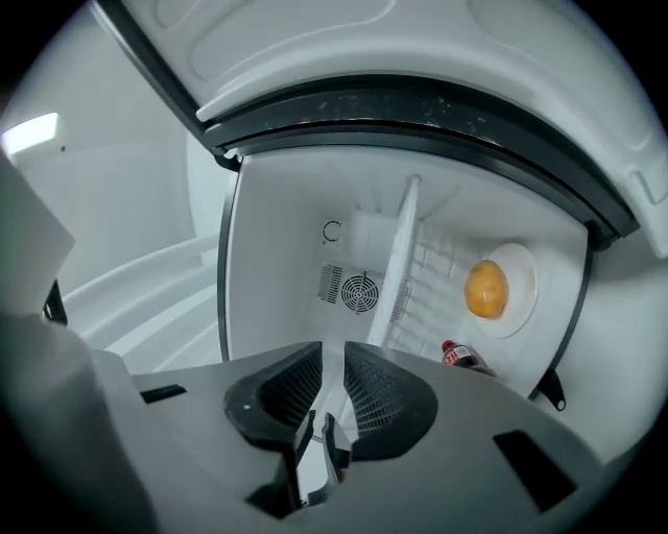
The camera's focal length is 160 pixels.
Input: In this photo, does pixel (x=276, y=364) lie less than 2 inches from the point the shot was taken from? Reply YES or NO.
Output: NO.
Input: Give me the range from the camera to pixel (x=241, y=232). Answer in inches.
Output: Looks like 7 inches.
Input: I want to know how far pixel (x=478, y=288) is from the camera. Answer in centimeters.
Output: It's about 18 centimeters away.
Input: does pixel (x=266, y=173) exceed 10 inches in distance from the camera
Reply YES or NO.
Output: NO.
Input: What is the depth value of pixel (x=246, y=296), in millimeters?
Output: 219 millimeters from the camera.
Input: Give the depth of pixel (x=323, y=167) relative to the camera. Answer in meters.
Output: Roughly 0.15 meters from the viewpoint.
